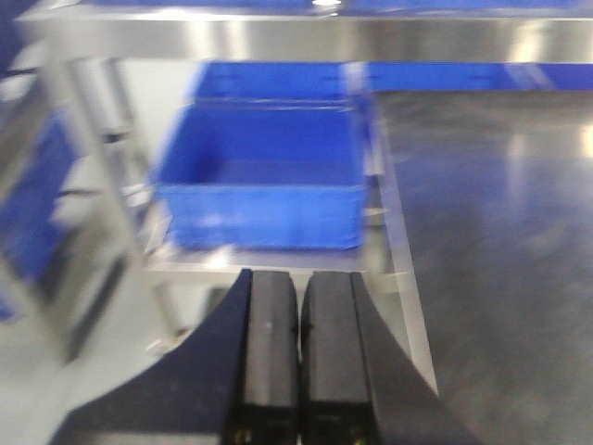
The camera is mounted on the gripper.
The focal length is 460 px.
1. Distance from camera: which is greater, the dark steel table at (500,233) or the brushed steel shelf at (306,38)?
brushed steel shelf
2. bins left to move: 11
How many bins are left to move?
11 bins
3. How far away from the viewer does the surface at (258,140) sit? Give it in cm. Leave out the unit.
108.5
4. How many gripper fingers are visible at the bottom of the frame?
Two gripper fingers are visible.
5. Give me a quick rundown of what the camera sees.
The view is blurry, with dark gripper fingers reaching in from the bottom edge. Beyond them are shiny metal surfaces and framing, with a dark reflective surface on the right. Blue plastic bins sit around the metalwork, including an open one near the middle that looks empty.
